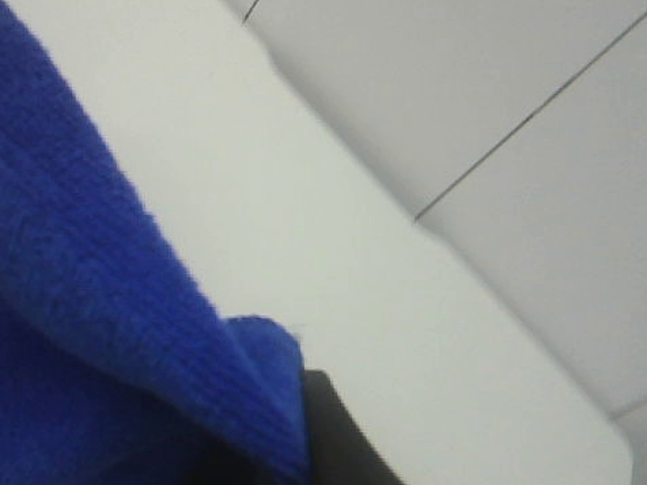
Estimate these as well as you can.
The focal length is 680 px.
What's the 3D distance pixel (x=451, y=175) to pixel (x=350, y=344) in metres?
0.312
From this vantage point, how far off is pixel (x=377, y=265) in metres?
0.857
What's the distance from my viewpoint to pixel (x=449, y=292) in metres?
0.922
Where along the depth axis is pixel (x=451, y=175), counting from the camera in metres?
0.935
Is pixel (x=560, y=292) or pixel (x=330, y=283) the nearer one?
pixel (x=330, y=283)
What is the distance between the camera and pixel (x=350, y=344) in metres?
0.746
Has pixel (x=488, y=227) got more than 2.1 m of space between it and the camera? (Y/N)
N
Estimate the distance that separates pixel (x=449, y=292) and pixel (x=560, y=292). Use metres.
0.149
